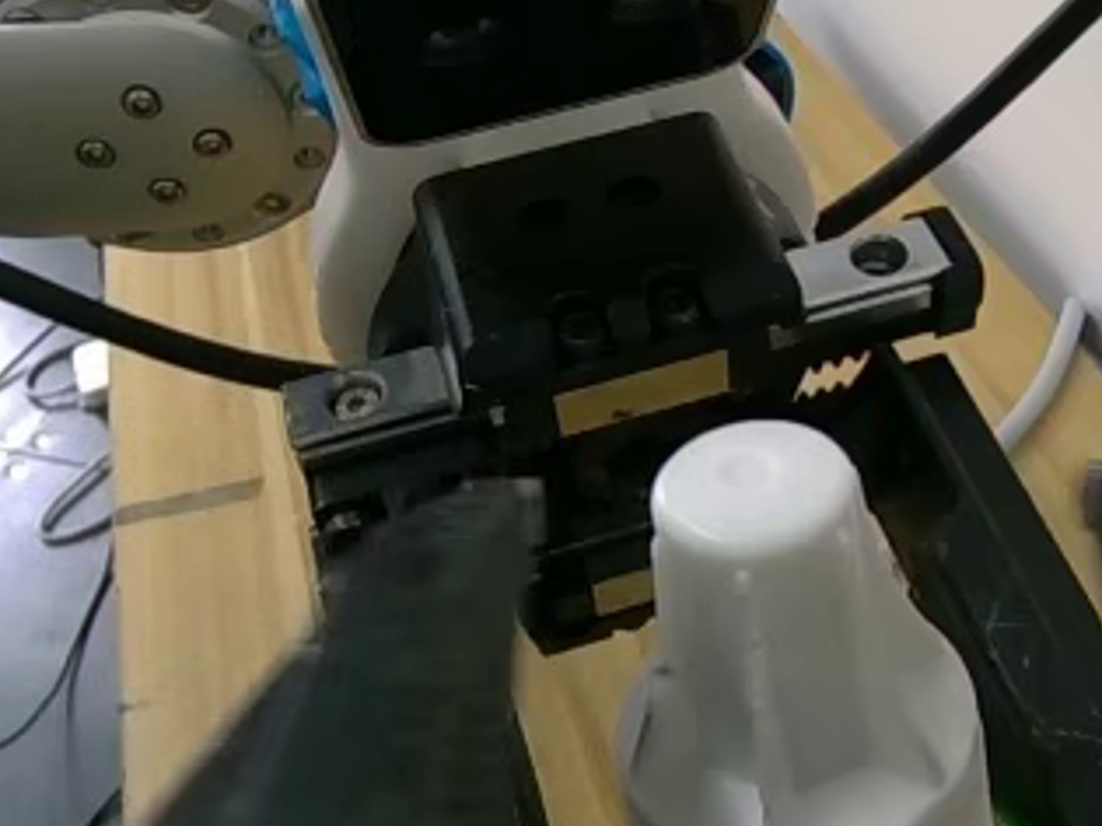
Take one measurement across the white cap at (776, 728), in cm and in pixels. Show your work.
True size ≈ 2.7 cm
Opposite edges: (621, 760), (971, 690)
Size in pixels = √((971 − 621)² + (760 − 690)²) = 357 px
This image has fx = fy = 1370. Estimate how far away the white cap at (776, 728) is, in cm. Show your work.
Depth = focal length × true size ÷ size in pixels = 1370 × 2.7 ÷ 357 = 10.4 cm
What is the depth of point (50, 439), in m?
1.328
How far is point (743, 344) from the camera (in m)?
0.141
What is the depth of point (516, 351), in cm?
13.6
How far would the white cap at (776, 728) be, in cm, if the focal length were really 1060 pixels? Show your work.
Depth = focal length × true size ÷ size in pixels = 1060 × 2.7 ÷ 357 = 8.0 cm
